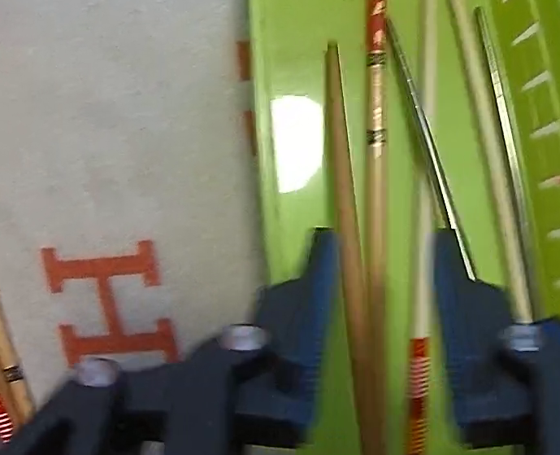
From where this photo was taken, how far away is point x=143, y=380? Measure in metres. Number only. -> 0.077
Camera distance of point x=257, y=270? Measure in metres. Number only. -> 0.183
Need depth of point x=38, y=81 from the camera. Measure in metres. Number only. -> 0.179
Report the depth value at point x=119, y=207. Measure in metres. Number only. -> 0.180
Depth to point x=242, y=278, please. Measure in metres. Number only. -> 0.182
